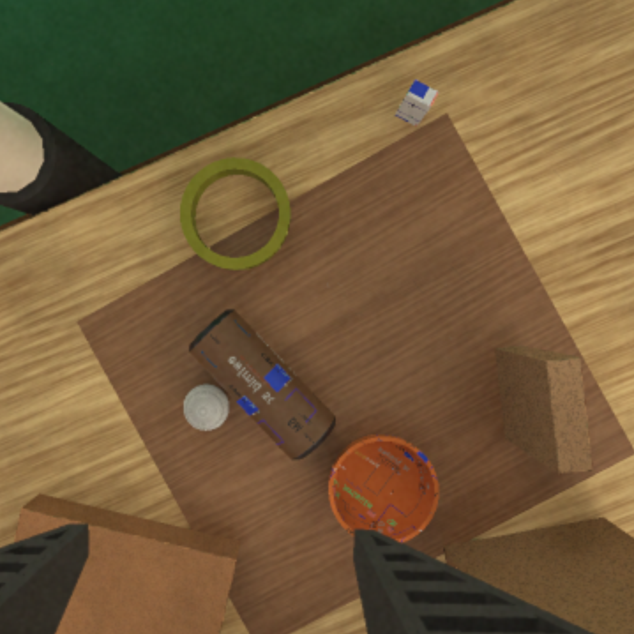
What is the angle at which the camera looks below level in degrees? approx. 87°
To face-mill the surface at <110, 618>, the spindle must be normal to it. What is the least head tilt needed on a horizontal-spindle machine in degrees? approx. 90°
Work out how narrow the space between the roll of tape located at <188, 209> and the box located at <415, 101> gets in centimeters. approx. 11.8 cm
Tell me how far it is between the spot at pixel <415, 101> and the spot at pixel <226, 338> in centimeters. approx. 24.3 cm
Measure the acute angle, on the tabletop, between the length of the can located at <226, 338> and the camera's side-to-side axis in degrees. approx. 47°
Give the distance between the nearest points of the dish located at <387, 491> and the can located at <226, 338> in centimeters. approx. 2.3 cm
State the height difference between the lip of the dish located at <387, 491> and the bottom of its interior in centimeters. approx. 2.8 cm
